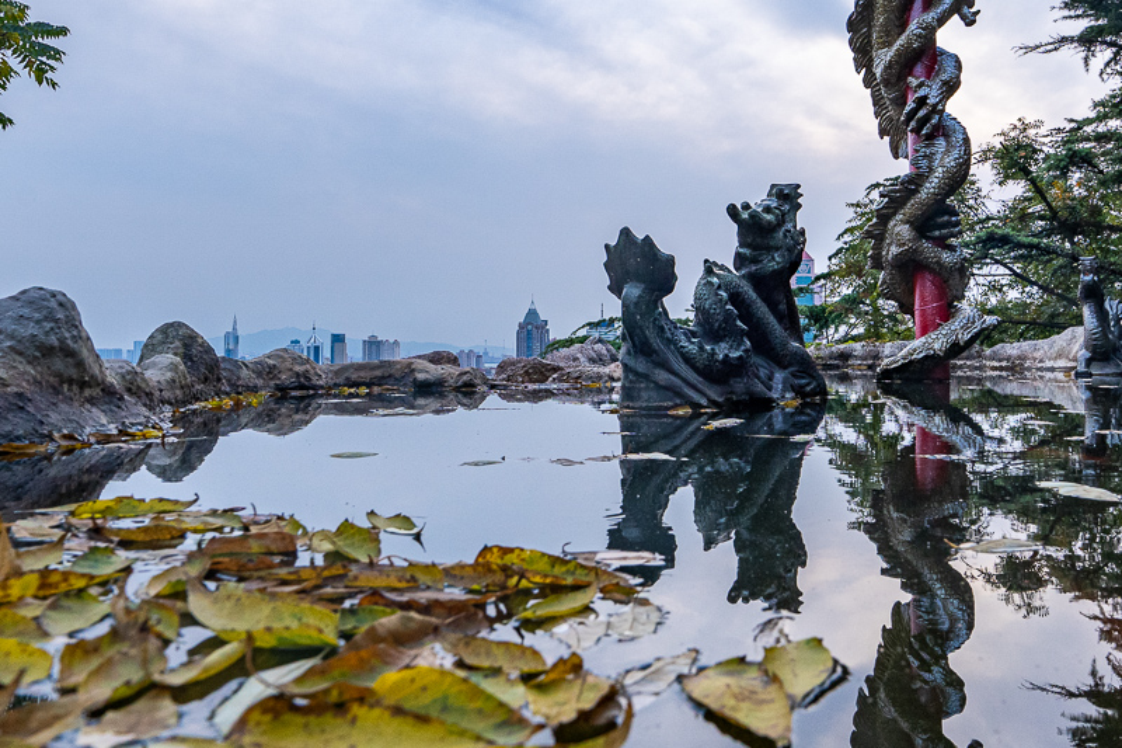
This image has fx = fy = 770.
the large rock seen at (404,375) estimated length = 0.92 metres
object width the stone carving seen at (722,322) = 0.76 metres
